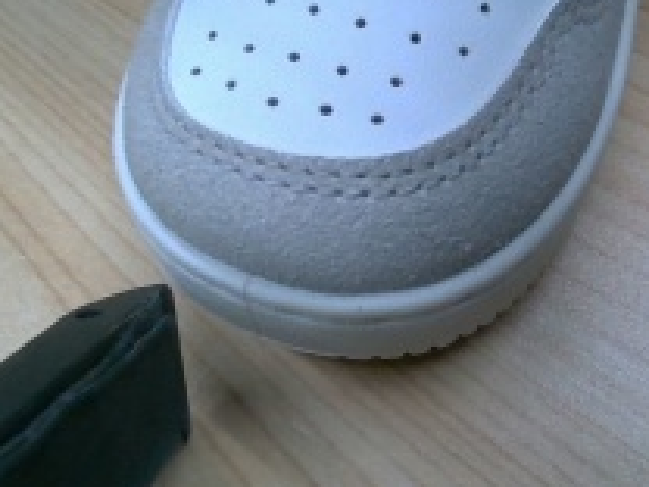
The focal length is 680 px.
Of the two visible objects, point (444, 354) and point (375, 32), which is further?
point (444, 354)

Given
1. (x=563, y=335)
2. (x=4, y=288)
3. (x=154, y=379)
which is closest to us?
(x=154, y=379)

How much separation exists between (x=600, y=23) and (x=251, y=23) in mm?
49

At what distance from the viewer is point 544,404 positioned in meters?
0.10

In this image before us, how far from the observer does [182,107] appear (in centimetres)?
9.1

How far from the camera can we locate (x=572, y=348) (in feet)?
0.34

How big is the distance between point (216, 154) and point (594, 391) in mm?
65

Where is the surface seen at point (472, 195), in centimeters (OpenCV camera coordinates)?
(1.9, -0.6, 8.4)

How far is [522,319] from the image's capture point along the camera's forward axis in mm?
106

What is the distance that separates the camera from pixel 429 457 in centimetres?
9.9

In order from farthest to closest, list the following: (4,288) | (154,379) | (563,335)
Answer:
(4,288) → (563,335) → (154,379)

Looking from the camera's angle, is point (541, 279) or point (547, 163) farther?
point (541, 279)

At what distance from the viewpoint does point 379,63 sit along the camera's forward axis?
85 mm

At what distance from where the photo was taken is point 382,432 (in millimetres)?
102

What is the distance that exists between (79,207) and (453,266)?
0.07m

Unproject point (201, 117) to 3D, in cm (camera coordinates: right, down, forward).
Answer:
(-1.5, -1.6, 8.9)

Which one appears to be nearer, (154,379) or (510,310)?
(154,379)

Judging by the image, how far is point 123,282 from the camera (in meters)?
0.12

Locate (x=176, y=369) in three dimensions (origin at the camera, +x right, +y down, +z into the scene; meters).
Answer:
(-0.017, 0.016, 0.087)

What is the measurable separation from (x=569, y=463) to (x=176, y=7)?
8.6cm

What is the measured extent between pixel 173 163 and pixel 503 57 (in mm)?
44

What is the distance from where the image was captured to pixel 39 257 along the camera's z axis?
12.7cm
